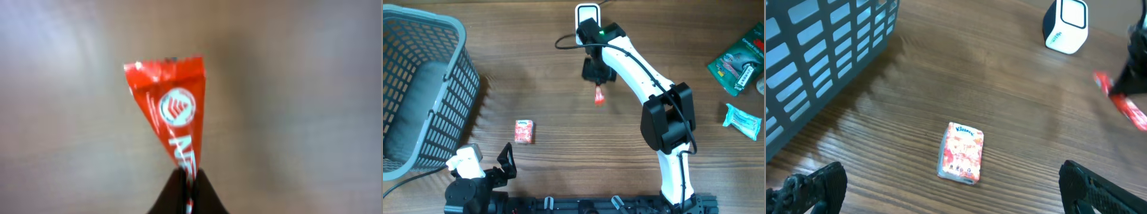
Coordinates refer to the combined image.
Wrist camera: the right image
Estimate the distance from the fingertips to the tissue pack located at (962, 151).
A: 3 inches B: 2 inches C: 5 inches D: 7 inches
D
